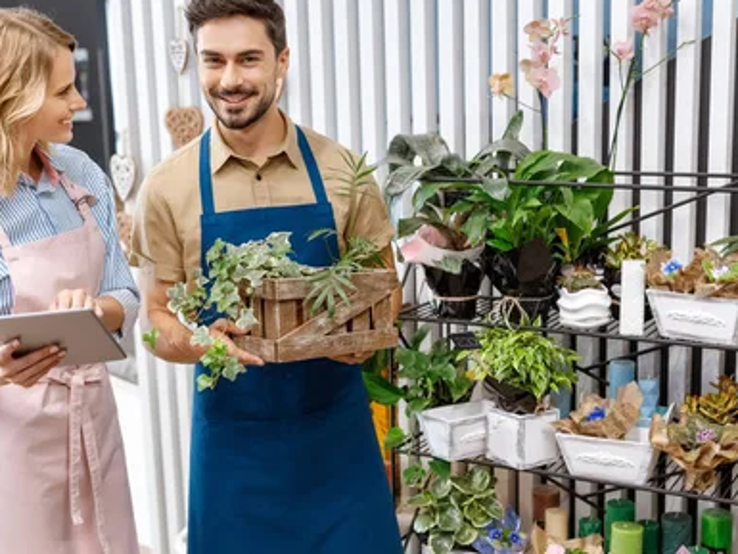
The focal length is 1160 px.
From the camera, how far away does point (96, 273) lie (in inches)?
93.4

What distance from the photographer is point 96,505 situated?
92.8 inches

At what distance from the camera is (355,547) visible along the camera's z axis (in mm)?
2476

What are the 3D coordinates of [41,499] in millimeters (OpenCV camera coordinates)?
(-634, 431, 2291)

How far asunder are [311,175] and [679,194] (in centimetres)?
90

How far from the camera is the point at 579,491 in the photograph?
2974mm

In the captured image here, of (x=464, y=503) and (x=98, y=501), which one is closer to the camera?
(x=98, y=501)

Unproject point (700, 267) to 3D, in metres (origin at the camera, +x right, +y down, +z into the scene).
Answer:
(0.71, -0.02, 2.46)

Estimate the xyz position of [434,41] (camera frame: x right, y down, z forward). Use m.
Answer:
(0.17, -0.61, 2.99)

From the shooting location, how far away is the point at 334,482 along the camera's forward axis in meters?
2.46

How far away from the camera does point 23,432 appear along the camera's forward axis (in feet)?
7.45

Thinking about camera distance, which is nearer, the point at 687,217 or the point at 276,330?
the point at 276,330

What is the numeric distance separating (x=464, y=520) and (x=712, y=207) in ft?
3.10

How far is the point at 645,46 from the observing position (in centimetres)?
265

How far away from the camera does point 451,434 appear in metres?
2.68

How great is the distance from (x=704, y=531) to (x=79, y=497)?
139 centimetres

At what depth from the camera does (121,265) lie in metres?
2.45

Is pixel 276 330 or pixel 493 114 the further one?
pixel 493 114

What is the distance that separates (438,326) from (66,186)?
1.12 metres

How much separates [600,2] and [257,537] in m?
1.45

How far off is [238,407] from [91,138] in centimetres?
353
